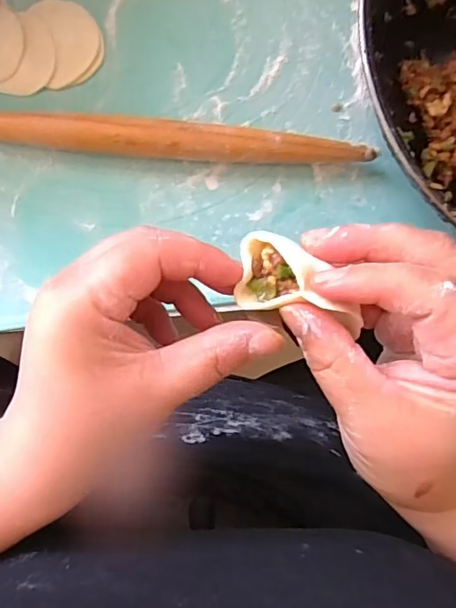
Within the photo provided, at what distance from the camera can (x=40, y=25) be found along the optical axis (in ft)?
1.21

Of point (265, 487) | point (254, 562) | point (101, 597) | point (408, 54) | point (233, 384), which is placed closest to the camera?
point (101, 597)

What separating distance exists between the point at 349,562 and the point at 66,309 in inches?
5.68

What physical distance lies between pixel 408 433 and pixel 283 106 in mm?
291

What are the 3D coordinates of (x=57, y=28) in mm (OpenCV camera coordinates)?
(-127, -200, 371)

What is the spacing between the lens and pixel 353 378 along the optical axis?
0.609 feet

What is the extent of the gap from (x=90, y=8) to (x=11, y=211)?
0.16 metres

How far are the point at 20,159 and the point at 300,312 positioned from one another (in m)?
0.28

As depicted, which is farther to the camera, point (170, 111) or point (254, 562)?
point (170, 111)

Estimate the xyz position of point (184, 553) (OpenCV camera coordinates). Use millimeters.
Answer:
(-17, 99, 185)

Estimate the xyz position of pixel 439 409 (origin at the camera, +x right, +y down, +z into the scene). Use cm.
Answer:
(7.3, 3.8, 18.0)

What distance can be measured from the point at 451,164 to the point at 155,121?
216mm

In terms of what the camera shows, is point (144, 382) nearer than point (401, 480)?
Yes

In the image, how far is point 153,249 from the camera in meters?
0.17

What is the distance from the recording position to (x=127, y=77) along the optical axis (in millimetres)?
383

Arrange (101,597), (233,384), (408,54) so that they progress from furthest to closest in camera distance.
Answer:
1. (408,54)
2. (233,384)
3. (101,597)

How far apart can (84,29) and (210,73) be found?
98 millimetres

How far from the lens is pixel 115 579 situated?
0.555 ft

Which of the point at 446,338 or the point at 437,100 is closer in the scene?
the point at 446,338

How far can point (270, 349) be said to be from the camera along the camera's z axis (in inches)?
7.26

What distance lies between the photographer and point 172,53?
38.8cm

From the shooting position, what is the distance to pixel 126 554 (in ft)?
0.59

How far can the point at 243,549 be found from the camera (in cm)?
19.3
